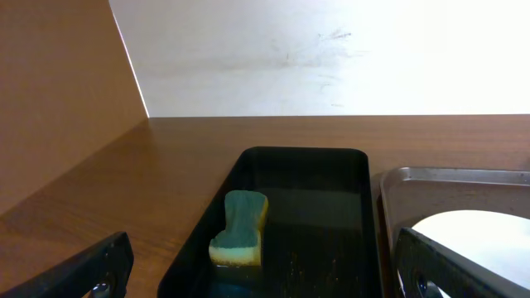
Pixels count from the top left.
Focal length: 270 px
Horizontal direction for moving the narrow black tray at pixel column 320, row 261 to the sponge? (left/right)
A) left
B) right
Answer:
A)
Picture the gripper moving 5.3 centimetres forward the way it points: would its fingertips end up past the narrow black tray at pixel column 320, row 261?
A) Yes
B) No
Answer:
B)
